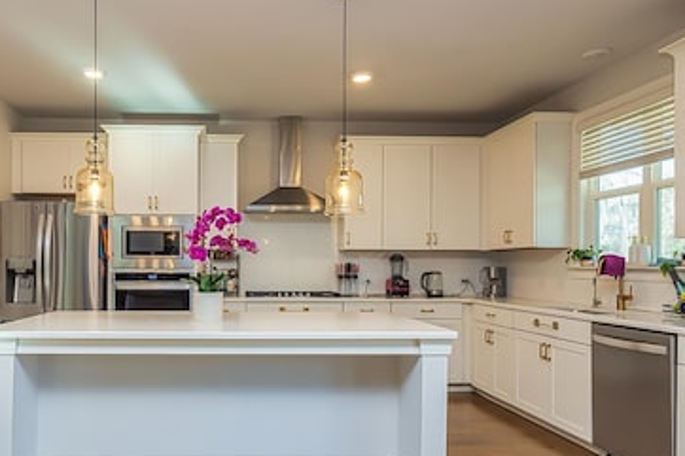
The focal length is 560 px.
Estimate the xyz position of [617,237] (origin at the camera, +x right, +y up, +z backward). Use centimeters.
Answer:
(200, -9, -462)

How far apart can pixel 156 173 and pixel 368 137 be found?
2091 mm

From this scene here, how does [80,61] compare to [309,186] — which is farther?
[309,186]

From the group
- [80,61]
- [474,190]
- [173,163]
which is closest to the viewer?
[80,61]

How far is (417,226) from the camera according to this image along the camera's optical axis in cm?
565

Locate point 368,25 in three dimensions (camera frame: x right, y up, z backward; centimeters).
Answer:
(12, 122, -356)

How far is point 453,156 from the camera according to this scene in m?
5.75

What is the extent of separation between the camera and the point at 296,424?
2.86m

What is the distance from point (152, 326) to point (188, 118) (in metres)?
3.35

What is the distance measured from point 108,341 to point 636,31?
3.68 metres

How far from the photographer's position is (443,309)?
17.7 ft

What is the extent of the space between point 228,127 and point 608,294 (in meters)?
3.63

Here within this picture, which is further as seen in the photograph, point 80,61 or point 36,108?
point 36,108

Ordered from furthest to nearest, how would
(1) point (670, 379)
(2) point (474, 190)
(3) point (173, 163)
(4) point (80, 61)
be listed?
(2) point (474, 190) → (3) point (173, 163) → (4) point (80, 61) → (1) point (670, 379)

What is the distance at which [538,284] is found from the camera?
5.40 m

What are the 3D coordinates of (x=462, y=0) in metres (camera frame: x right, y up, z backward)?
(0.62, 1.23, -3.31)

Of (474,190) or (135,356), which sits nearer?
(135,356)

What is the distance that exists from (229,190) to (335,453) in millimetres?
2910

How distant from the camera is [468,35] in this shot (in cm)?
381

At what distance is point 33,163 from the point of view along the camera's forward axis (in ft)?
15.8

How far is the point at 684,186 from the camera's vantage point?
3.48 meters

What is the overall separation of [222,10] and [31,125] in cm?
312

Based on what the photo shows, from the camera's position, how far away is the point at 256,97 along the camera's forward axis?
491 centimetres
